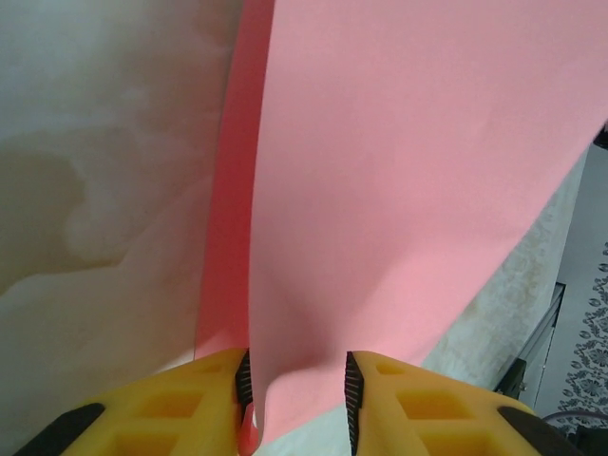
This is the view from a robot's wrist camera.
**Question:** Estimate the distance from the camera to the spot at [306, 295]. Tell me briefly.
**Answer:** Depth: 10.1 cm.

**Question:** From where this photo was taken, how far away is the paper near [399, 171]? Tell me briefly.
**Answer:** Roughly 10.6 cm.

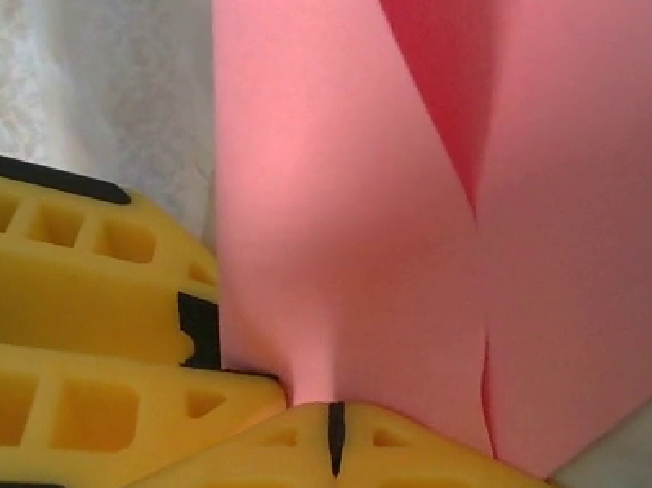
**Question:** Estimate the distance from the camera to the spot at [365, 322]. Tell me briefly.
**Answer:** Depth: 8.5 cm.

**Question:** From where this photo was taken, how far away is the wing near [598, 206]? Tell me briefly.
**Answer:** Roughly 5.4 cm.

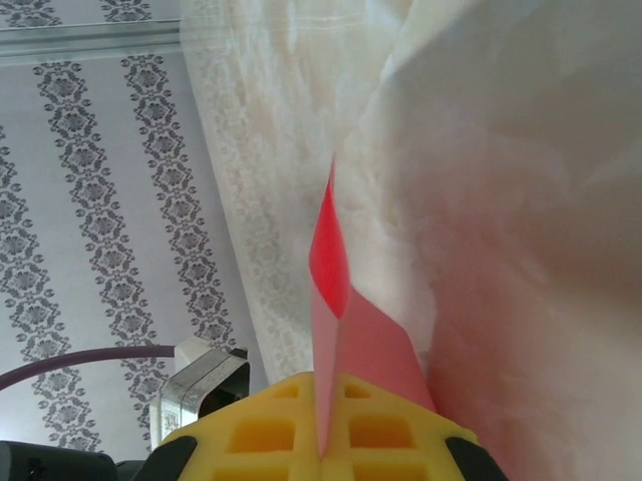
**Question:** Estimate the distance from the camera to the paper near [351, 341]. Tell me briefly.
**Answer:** Depth: 14.2 cm.

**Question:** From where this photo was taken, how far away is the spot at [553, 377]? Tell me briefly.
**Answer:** Roughly 10.8 cm.

